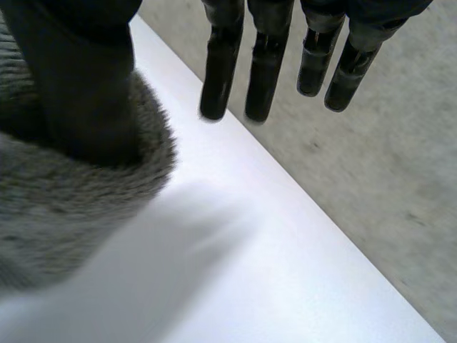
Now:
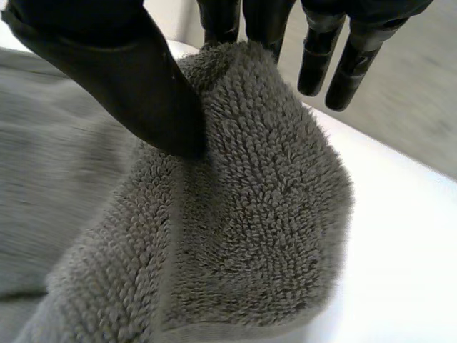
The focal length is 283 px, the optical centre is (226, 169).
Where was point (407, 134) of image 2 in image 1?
[285, 145]
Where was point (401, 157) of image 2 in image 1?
[274, 165]
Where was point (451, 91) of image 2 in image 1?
[329, 115]
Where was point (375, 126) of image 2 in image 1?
[261, 128]
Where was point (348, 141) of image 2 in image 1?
[229, 137]
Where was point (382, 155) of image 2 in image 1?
[257, 159]
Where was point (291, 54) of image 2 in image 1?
[203, 27]
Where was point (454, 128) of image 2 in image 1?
[322, 150]
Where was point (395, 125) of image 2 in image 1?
[278, 133]
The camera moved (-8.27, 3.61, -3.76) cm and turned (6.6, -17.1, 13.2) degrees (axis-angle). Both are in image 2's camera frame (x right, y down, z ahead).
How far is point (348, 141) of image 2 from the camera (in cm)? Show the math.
Same point in image 1: (229, 137)
Lens distortion: small
With the camera's turn undone = (229, 137) rotated by (-6.6, 17.1, -13.2) degrees = (311, 159)
Shift in x = 311 - 348 = -37 px
Pixels from centre = 311 - 226 = 85 px
Depth = (focal length * move right - pixels from centre * move ahead) / shift = (283 * (-8.27) - 85 * (-3.76)) / (-37) = (-2340.41 - (-319.6)) / (-37) = -2020.81 / (-37) = 54.6 cm
